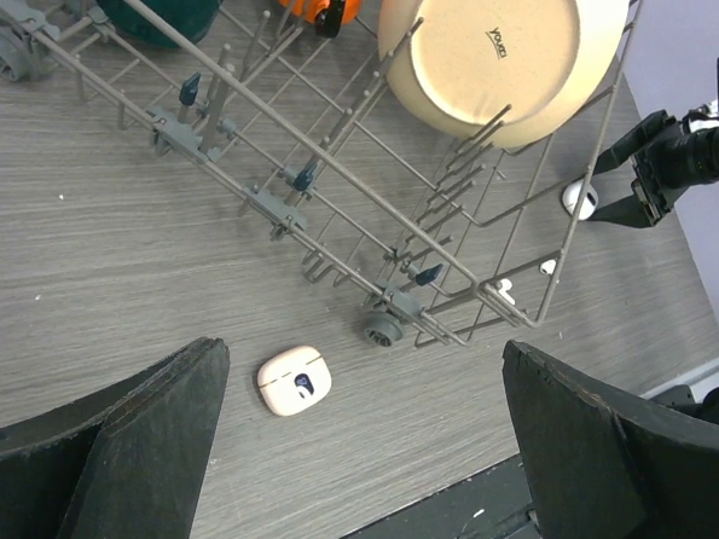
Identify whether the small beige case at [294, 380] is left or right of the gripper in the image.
That's left.
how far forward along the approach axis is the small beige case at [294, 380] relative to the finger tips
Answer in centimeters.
Still 9.0 centimeters.
